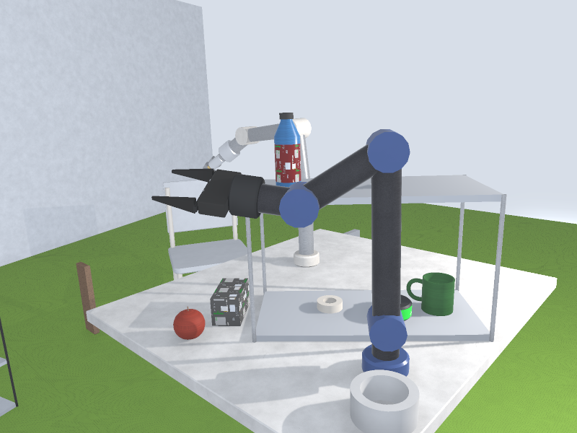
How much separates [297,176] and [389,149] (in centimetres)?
30.0

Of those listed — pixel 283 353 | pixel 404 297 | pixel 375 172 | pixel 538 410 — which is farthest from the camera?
pixel 538 410

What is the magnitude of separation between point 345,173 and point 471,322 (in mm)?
499

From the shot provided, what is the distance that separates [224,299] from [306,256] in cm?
41.4

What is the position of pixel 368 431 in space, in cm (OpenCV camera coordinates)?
(12.1, 32.5, 69.1)

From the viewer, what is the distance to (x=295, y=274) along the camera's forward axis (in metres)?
1.338

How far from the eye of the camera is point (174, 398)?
205.2cm

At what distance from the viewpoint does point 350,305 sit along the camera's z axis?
109.5 cm

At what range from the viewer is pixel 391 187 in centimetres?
74.4

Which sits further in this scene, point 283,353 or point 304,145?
point 304,145

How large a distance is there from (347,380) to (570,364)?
191.8 centimetres

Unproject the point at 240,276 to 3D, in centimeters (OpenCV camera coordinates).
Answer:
(-14.1, 17.5, 134.1)

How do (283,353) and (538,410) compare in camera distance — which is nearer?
(283,353)

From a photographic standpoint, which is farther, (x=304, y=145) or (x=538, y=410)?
(x=538, y=410)

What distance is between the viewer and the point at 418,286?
4.031ft

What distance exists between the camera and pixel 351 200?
2.906 feet

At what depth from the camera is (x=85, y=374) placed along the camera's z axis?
2263 millimetres

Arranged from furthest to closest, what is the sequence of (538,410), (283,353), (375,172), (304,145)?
1. (538,410)
2. (304,145)
3. (283,353)
4. (375,172)

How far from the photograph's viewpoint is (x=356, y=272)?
52.75 inches

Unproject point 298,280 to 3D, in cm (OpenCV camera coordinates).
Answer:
(2.8, 18.1, 129.5)

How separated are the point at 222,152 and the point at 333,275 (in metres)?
0.593

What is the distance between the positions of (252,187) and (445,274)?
55.7cm

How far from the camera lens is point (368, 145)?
2.395 feet
